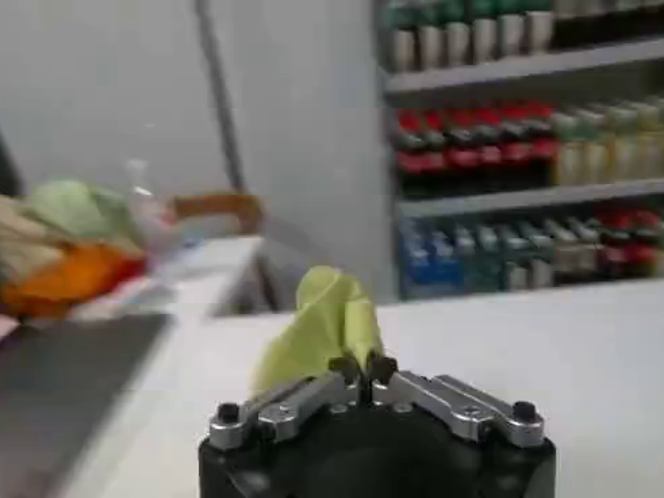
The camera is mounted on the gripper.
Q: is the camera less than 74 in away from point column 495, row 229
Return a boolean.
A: true
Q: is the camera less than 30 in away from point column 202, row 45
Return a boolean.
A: false
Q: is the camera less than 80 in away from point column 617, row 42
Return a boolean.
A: true
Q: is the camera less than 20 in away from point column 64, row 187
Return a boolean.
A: false
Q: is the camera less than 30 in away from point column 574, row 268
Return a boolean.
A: false
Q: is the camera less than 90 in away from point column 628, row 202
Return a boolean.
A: true
